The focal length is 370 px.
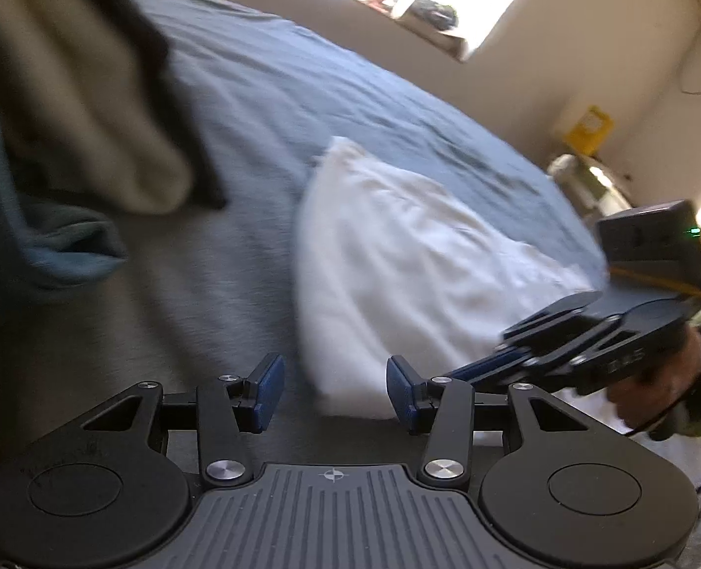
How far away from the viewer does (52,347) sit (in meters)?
0.14

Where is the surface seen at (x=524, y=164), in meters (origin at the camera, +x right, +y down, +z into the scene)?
(0.561, -0.378, 1.049)

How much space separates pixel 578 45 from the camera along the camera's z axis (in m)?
1.39

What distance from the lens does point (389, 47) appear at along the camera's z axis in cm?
146.6

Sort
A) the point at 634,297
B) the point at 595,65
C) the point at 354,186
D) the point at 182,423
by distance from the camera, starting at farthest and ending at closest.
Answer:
the point at 595,65, the point at 354,186, the point at 634,297, the point at 182,423

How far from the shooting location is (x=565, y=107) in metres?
1.67

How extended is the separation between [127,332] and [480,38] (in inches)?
75.98

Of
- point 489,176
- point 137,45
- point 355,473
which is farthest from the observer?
point 489,176

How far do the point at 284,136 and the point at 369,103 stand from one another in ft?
0.96

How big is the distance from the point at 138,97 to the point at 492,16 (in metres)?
1.91

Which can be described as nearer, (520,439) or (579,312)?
(520,439)

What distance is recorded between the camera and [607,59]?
4.673 feet

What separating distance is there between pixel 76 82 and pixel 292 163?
8.99 inches

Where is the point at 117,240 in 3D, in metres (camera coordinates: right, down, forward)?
(-0.110, -0.020, 0.149)

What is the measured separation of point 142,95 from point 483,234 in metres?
0.38

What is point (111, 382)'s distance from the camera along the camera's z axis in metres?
0.15

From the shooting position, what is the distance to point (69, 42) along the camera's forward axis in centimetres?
11.1

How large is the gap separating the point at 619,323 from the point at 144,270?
0.29 meters

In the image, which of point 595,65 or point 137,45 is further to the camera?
point 595,65

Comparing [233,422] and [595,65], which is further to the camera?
[595,65]

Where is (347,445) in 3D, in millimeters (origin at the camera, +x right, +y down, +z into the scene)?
(-1, 91, 196)

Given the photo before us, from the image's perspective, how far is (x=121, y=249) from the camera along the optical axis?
0.15m

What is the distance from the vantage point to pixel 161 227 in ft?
0.72
